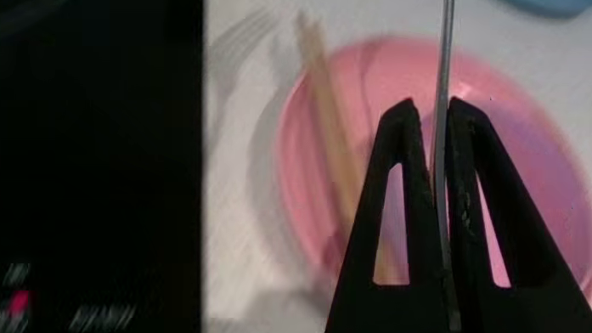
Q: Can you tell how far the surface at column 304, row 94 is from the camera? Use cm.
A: 28.8 centimetres
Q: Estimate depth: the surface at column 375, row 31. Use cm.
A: 35.0 centimetres
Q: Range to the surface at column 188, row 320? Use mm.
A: 217 millimetres
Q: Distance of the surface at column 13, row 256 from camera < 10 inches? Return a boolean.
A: True
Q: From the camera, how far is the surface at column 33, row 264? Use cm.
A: 21.7 centimetres
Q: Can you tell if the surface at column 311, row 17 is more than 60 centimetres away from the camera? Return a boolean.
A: False
